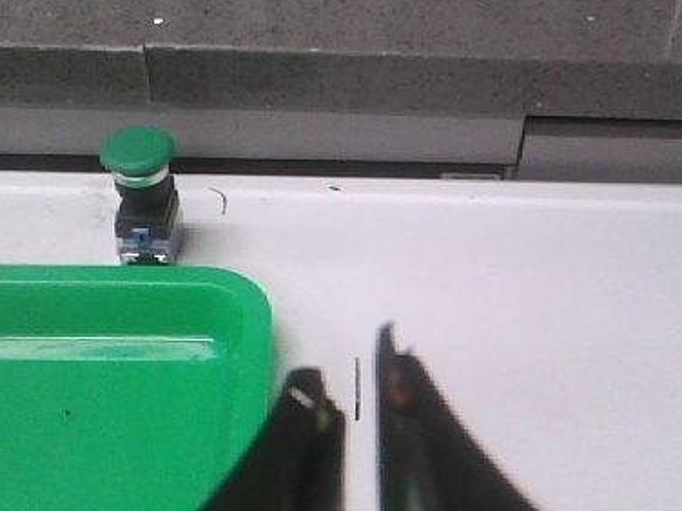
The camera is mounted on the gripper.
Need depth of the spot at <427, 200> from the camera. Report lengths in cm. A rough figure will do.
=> The depth is 55 centimetres.
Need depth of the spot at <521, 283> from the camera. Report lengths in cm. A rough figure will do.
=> The depth is 50 centimetres.
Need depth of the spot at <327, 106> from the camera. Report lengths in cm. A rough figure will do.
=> The depth is 52 centimetres.
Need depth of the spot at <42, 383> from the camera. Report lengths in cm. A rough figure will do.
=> The depth is 44 centimetres.
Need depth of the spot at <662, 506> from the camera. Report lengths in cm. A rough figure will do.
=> The depth is 40 centimetres.
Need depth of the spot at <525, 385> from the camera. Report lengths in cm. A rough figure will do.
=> The depth is 45 centimetres.
